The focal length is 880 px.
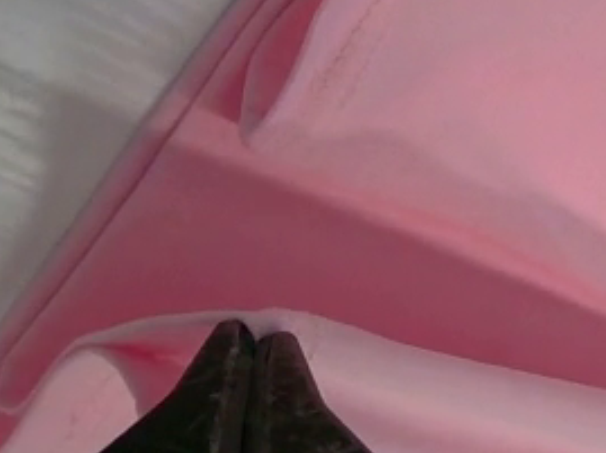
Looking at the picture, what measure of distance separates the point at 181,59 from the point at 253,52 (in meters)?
0.016

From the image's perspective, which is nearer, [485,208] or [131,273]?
[131,273]

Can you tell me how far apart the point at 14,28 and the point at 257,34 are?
50 mm

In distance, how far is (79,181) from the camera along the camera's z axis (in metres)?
0.195

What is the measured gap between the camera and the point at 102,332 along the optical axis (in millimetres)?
212

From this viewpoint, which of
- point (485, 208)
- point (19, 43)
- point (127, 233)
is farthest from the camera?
point (485, 208)

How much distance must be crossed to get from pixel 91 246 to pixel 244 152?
0.042m

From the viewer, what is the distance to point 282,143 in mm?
205

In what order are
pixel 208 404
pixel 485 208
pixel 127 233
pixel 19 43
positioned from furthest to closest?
pixel 485 208 > pixel 127 233 > pixel 19 43 > pixel 208 404

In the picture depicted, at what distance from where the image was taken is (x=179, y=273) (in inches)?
8.50

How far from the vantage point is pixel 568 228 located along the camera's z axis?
26.1 centimetres

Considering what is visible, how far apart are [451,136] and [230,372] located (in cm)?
12.3

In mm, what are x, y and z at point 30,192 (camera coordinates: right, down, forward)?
(-59, -7, 192)

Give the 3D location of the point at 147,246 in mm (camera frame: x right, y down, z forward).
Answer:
(-37, 5, 209)

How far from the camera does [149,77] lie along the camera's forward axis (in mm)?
188

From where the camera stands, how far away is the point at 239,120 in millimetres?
199

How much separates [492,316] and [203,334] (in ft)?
0.321

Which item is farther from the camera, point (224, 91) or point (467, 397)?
point (467, 397)

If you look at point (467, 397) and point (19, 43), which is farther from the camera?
point (467, 397)

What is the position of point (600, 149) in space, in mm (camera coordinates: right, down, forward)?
(84, -21, 248)

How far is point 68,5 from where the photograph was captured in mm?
173

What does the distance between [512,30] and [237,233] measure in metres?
0.083

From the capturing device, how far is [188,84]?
0.191 metres
